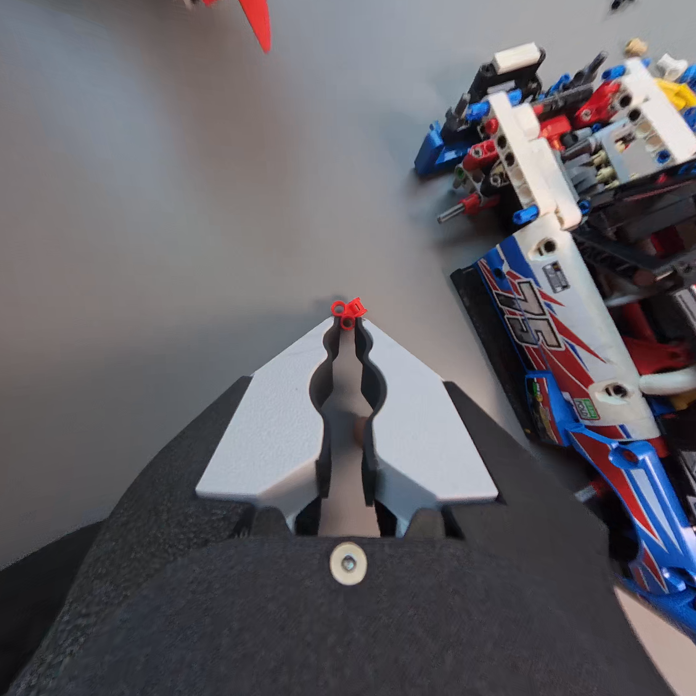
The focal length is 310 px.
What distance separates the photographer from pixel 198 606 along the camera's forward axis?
0.045 metres

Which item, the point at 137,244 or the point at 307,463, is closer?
the point at 307,463

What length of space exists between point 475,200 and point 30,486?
24.4cm

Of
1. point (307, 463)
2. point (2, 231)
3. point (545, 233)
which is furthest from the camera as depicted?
point (2, 231)

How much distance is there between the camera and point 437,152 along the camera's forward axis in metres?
0.154

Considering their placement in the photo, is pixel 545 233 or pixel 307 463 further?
pixel 545 233

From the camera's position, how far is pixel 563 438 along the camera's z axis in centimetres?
13.9

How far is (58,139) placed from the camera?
15.3 cm

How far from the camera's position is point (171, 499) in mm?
63

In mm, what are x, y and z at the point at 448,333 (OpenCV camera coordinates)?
(54, -8, 164)

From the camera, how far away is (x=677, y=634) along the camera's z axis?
0.157 meters

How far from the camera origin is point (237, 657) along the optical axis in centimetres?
4.0

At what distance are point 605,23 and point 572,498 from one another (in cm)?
29.7

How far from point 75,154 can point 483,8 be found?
24.6cm

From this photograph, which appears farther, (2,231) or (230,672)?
(2,231)

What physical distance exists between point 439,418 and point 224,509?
54mm

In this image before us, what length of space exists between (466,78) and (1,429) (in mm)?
298

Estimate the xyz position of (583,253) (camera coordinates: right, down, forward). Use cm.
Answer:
(9.5, -3.8, 12.3)

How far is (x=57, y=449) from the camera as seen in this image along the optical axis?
13.8 centimetres

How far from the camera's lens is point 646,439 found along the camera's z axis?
0.395 ft

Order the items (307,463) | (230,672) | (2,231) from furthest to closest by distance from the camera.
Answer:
1. (2,231)
2. (307,463)
3. (230,672)

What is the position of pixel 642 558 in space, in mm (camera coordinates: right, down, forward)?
(120, 86, 124)

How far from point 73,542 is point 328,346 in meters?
0.132
